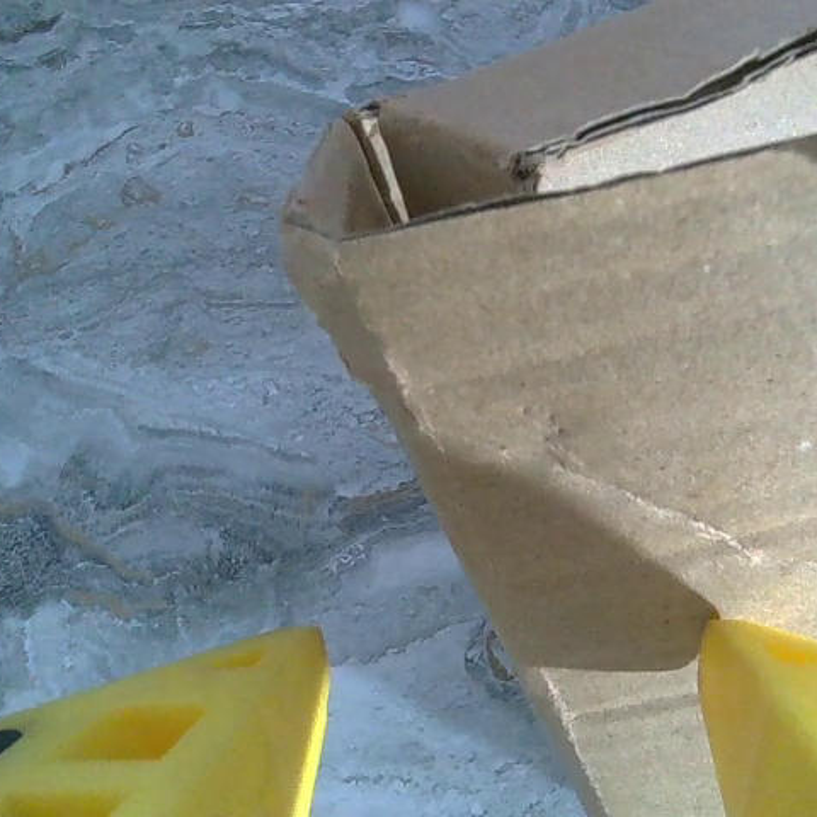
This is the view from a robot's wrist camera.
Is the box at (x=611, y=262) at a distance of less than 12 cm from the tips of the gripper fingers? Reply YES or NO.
YES
